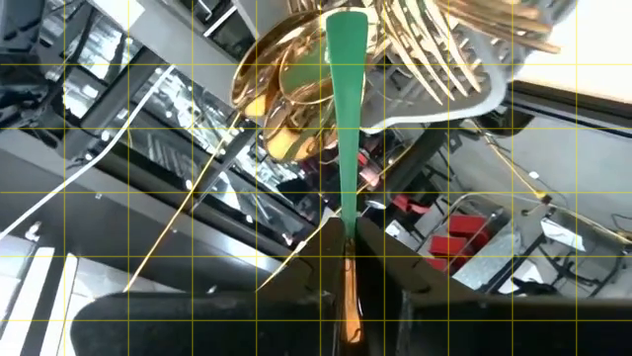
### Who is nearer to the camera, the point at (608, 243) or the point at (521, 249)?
The point at (608, 243), I think.

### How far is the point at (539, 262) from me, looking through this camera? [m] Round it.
The camera is 3.3 metres from the point at (539, 262).

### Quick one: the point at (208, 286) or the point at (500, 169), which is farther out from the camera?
The point at (208, 286) is farther.

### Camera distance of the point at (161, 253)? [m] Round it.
3.2 metres from the camera.

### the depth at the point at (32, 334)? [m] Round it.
Depth: 1.8 metres.

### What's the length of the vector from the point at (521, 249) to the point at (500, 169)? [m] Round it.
About 1.2 metres.

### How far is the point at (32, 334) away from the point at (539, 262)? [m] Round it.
Best guess: 4.2 metres.

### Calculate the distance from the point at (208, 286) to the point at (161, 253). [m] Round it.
About 0.7 metres, straight-line.

